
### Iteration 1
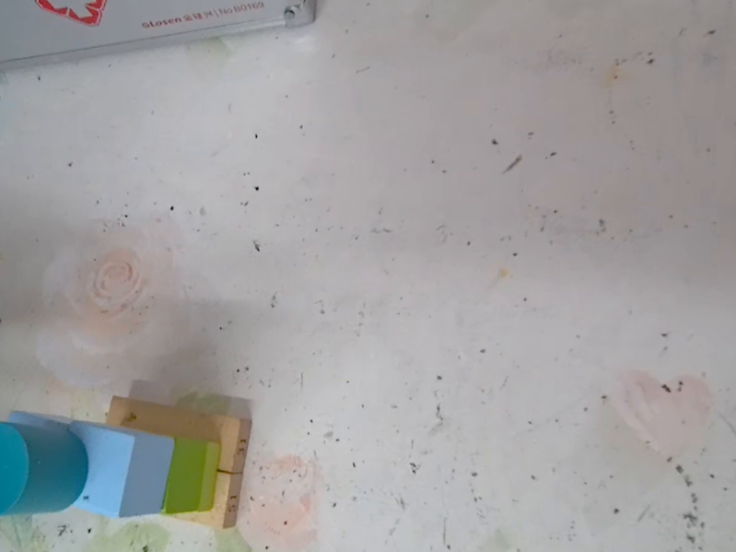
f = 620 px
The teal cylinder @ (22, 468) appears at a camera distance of 191 mm.

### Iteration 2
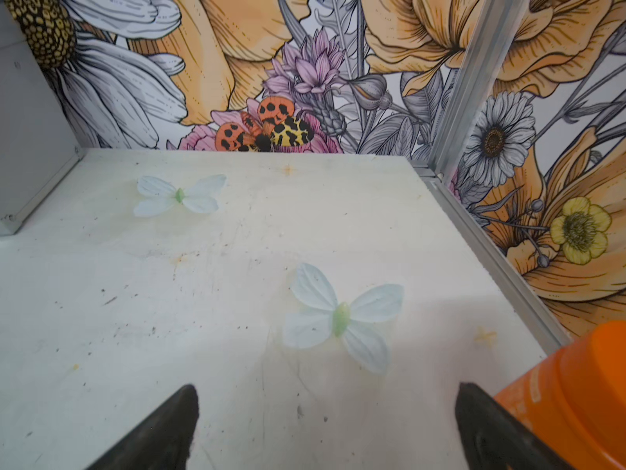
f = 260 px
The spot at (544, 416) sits 103 mm from the camera.
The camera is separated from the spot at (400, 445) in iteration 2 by 155 mm.
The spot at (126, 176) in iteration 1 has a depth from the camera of 360 mm.
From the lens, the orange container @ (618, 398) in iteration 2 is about 78 mm away.
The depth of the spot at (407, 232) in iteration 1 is 314 mm.
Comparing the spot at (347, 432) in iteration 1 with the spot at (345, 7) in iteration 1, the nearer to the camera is the spot at (347, 432) in iteration 1.
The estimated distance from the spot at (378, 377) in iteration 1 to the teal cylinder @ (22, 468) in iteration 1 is 159 mm.
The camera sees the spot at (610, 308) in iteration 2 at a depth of 234 mm.
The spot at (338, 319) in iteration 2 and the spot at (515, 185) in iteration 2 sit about 305 mm from each other.
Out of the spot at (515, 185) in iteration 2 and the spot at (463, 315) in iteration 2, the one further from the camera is the spot at (515, 185) in iteration 2.
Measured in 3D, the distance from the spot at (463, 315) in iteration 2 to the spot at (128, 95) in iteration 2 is 477 mm.
